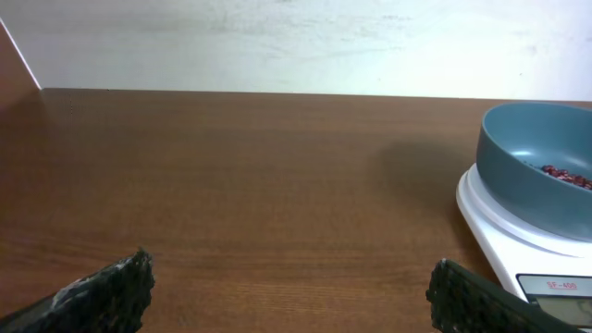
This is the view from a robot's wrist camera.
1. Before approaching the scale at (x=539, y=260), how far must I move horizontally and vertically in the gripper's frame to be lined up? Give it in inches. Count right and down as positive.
+8.4, +4.6
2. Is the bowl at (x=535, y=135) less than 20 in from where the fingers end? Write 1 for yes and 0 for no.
1
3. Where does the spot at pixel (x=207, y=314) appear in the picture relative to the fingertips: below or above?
below
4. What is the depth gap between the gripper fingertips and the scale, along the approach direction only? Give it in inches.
5.0
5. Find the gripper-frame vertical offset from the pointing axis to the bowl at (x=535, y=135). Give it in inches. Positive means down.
+1.8
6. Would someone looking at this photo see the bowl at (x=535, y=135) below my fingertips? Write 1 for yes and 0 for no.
0
